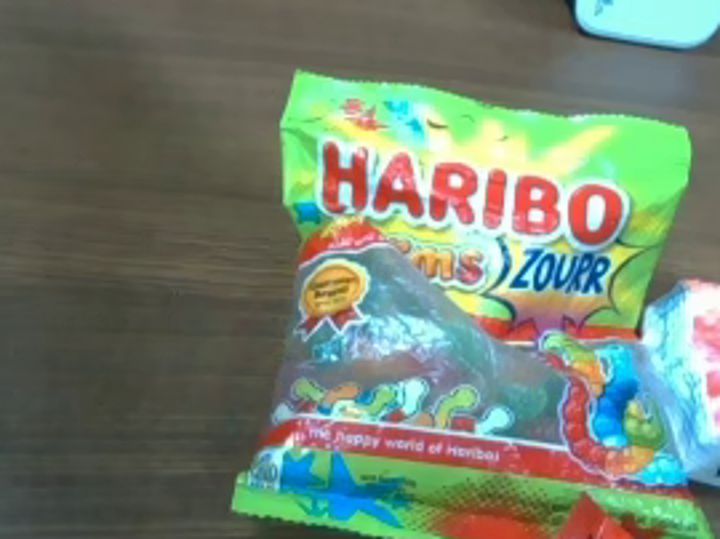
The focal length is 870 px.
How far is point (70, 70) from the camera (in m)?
0.363
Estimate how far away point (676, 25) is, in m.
0.473
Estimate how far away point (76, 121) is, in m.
0.341
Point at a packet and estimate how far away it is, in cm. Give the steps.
Pixel: (524, 201)
Edges: (282, 187), (663, 240)
Size in the image = √((663 − 282)² + (240 − 187)²) = 385 px
Real size ≈ 13.3 cm
Distance from the camera = focal length × real size ÷ size in the image = 870 × 13.3 ÷ 385 = 30.1 cm
